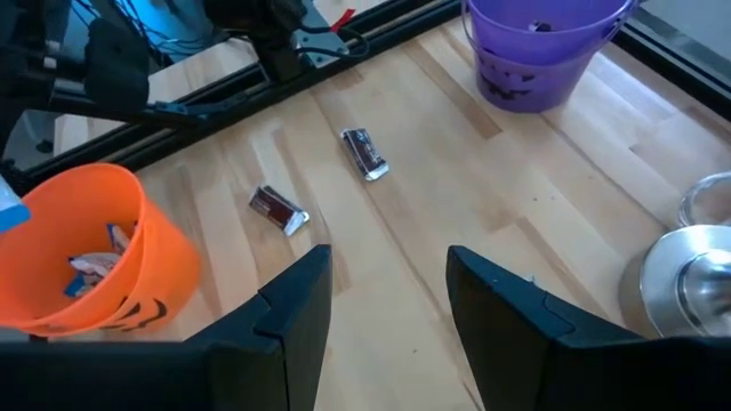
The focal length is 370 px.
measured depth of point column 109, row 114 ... 0.407 meters
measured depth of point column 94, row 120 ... 0.558 meters
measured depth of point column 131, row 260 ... 0.285 meters
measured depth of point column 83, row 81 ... 0.269 meters
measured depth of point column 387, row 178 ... 0.410 meters
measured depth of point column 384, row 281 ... 0.352 meters
